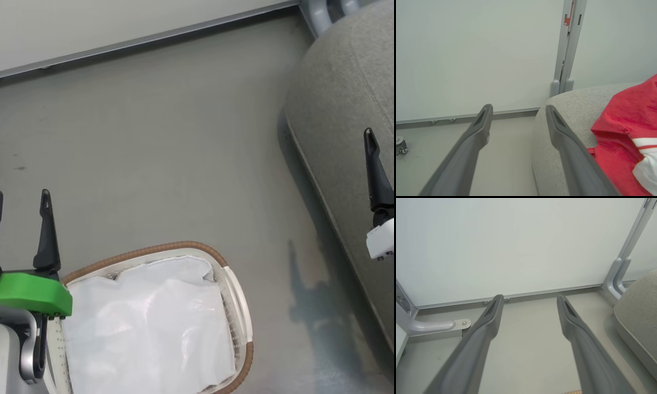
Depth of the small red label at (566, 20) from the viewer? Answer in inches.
19.7 inches

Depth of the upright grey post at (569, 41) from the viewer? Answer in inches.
21.4 inches

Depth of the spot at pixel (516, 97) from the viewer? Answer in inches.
25.8 inches

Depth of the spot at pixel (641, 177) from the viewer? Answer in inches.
5.9 inches

